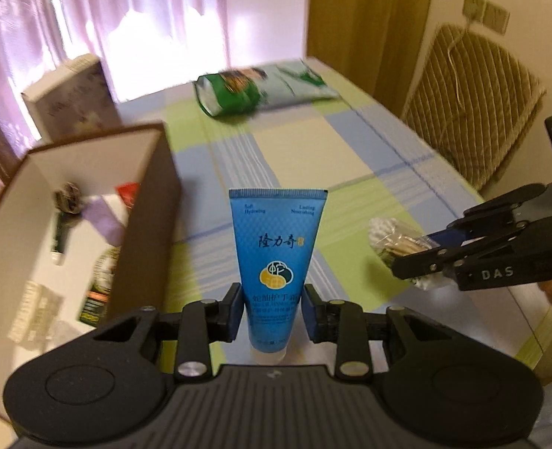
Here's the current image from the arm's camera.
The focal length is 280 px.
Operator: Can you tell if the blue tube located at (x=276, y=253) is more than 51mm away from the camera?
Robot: Yes
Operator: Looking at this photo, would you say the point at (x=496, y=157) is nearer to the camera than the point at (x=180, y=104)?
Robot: No
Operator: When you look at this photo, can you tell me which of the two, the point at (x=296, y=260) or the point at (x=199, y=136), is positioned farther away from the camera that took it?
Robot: The point at (x=199, y=136)
